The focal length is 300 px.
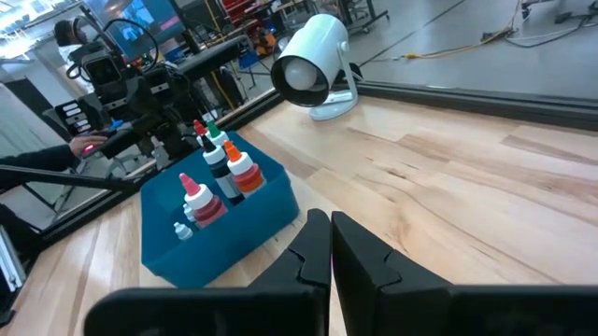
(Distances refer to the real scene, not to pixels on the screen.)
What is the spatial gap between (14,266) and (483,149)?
80.7 centimetres

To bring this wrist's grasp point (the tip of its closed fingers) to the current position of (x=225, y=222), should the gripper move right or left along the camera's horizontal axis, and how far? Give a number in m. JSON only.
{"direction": "left", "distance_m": 0.091}

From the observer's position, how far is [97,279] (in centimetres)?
46.1

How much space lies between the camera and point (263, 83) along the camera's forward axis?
4.163 m

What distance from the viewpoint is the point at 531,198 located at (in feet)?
0.879

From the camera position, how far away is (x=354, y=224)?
0.092 metres

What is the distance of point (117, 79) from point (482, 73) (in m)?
2.504

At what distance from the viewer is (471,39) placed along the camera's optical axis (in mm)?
2754

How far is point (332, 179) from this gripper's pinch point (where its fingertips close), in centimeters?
31.2

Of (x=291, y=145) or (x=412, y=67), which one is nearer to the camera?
(x=291, y=145)

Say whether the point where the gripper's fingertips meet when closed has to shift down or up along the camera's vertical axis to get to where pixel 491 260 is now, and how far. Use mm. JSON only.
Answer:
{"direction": "down", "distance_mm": 54}

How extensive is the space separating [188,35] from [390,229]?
3.824 ft

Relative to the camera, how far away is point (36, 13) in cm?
333.9

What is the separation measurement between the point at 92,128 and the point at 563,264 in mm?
637

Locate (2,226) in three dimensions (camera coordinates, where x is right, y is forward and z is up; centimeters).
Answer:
(-59.2, 59.7, -11.2)

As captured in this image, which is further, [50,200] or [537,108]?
[50,200]

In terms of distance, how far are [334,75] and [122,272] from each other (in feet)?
1.517

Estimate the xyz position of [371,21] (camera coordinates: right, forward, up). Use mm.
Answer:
(1089, 4585, 2275)

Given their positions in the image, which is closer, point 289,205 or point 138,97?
point 289,205

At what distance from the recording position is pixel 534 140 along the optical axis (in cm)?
32.0

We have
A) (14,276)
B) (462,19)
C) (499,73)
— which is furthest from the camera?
(462,19)

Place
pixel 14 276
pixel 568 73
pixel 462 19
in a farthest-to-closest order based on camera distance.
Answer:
pixel 462 19 > pixel 568 73 > pixel 14 276

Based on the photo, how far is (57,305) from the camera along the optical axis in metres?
0.447

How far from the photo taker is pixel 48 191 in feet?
12.878

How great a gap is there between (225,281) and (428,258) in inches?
8.59

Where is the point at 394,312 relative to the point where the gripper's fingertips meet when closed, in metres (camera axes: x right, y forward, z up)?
(0.006, -0.058, -0.006)

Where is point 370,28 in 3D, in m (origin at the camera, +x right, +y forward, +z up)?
(1.097, 4.680, 2.204)
